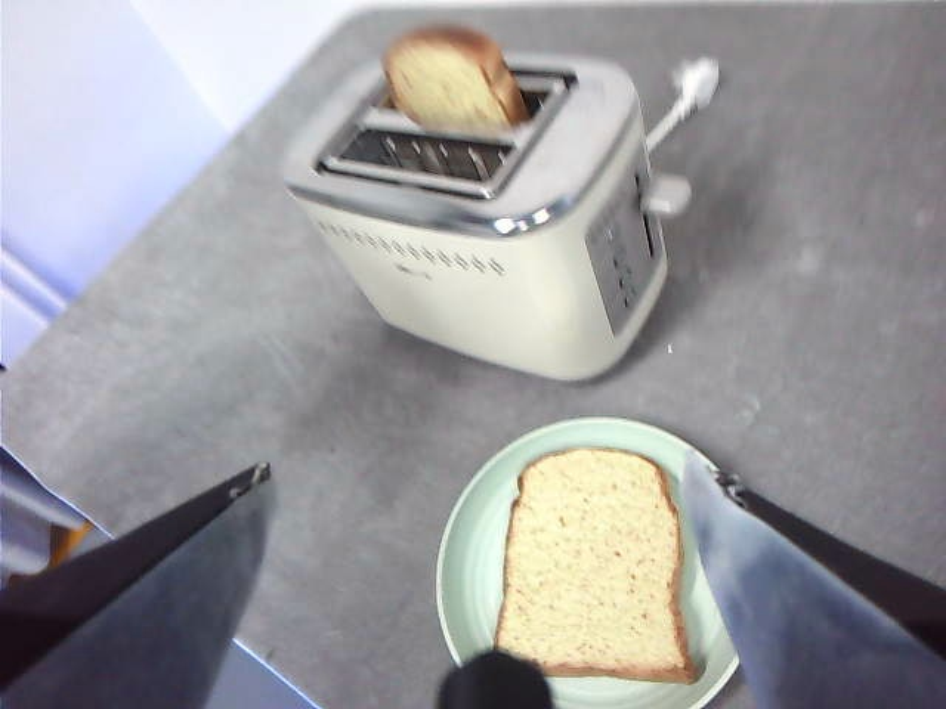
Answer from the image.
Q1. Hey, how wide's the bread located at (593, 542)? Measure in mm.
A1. 109

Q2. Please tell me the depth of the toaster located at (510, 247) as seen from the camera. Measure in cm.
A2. 39.7

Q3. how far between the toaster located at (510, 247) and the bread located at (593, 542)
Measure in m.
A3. 0.193

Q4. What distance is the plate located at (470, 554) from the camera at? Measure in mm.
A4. 455

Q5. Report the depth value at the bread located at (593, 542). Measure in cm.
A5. 42.3

